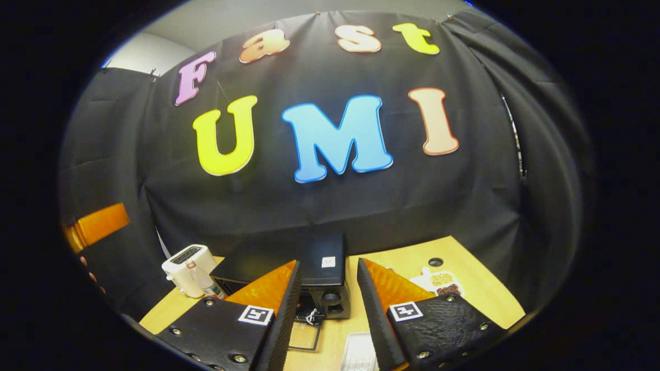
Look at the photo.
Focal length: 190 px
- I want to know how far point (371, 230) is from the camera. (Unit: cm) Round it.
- 65 cm.
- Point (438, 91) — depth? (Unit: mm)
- Estimated at 550 mm.
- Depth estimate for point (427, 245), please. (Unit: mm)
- Around 613 mm.
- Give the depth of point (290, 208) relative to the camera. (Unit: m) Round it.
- About 0.64 m from the camera.
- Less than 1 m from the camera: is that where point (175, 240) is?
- Yep
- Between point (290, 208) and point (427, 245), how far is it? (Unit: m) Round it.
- Around 0.57 m.
